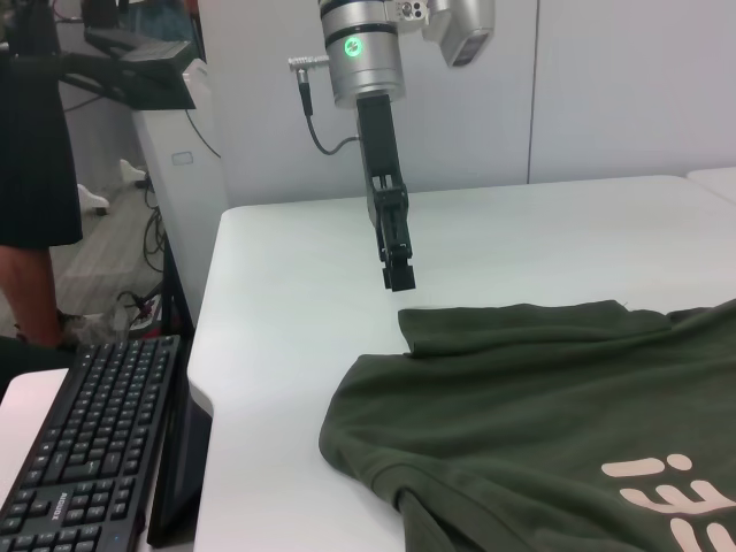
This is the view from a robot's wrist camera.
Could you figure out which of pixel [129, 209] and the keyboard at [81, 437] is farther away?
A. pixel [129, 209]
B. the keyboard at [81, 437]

A

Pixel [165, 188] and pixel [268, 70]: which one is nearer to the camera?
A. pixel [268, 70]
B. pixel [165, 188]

A

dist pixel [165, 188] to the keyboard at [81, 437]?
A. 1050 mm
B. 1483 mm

A

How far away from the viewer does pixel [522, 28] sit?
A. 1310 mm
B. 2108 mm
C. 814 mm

C

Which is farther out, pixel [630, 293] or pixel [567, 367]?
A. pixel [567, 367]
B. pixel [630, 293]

B

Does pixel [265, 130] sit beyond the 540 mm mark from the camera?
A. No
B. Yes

B

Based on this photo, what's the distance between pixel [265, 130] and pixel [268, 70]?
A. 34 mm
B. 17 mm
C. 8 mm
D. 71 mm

D

